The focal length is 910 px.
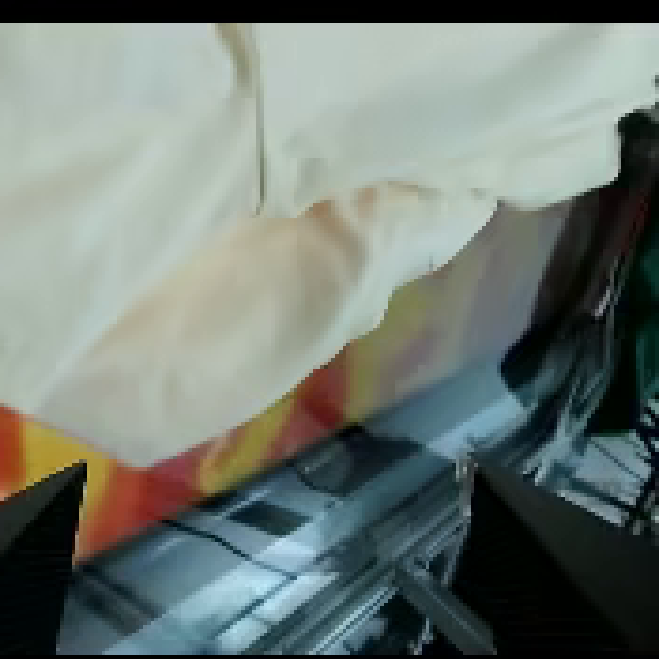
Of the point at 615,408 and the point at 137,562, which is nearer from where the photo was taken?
the point at 137,562

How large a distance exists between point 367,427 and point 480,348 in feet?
0.629

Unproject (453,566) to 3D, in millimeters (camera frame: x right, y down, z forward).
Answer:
(104, 200, 765)

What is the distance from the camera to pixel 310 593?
21.31 inches

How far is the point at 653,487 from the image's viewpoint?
281.3 centimetres

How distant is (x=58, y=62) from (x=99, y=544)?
8.16 inches

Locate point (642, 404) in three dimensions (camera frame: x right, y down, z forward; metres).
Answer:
(0.310, 0.075, 0.919)

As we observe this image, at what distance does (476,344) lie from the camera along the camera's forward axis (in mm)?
722

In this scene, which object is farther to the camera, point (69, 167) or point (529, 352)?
point (529, 352)

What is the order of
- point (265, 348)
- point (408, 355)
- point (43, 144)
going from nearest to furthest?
point (43, 144) → point (265, 348) → point (408, 355)

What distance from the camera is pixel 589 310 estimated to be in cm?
88.6

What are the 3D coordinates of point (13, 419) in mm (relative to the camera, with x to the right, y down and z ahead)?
(-107, 30, 298)

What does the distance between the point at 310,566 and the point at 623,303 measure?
1.608ft

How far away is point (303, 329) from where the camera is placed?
1.239 feet

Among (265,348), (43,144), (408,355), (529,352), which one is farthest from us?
(529,352)

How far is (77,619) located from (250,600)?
0.416 ft

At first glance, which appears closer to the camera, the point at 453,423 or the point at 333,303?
the point at 333,303

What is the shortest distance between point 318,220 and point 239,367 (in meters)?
0.071

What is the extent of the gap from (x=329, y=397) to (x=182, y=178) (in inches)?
9.44

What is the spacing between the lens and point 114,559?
1.251 ft

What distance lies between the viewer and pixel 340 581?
0.581 meters

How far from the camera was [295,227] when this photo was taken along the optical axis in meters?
0.380

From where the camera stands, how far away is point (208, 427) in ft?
1.204
